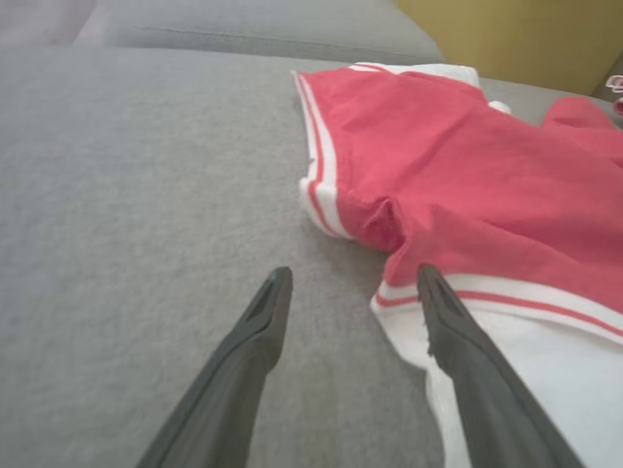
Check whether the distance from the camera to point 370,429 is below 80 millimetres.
no
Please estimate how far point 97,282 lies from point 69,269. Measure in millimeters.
I'd say 13 millimetres.
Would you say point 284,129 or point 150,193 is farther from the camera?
Point 284,129.
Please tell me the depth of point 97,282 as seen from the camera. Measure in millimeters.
The depth is 129 millimetres.
